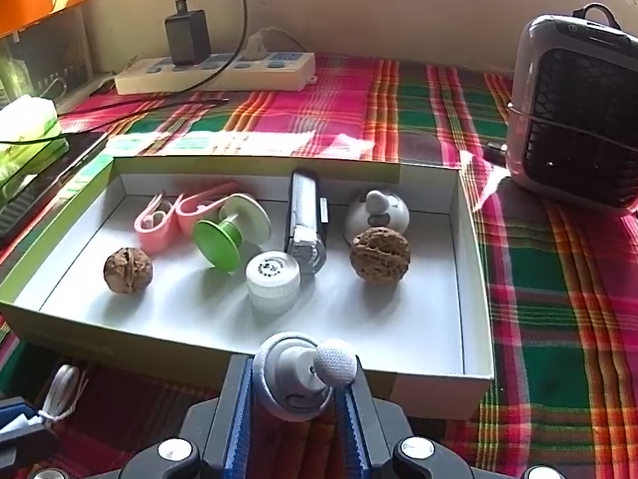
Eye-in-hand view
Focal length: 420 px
### Grasp planning: width of the white cap in inches? Tell me briefly.
About 1.0 in, judging by the image.

### Would you say the small grey-and-white round toy or the green spool is farther from the camera? Answer in a sentence.
The green spool is farther.

### Taking depth into account, what's the distance between the small grey-and-white round toy @ x=294, y=391 and the heater @ x=592, y=117 in inches? Tell me briefly.
Roughly 9.9 in in a straight line.

